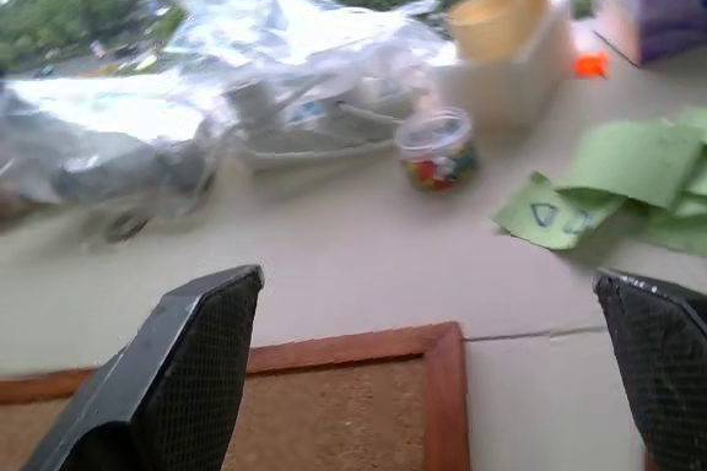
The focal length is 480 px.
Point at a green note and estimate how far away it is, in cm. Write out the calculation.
Pixel: (636, 161)
Edges: (579, 150), (691, 170)
Span in the image = √((691 − 579)² + (170 − 150)²) = 114 px
Physical span ≈ 6.4 cm
Distance = focal length × physical span ÷ span in the image = 480 × 6.4 ÷ 114 = 26.9 cm
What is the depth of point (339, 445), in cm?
22.4
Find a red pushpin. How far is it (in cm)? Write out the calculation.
Pixel: (591, 65)
Edges: (575, 65), (606, 65)
Span in the image = 606 − 575 = 31 px
Physical span ≈ 2.6 cm
Distance = focal length × physical span ÷ span in the image = 480 × 2.6 ÷ 31 = 40.3 cm
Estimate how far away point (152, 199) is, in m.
0.451
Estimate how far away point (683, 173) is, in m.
0.256
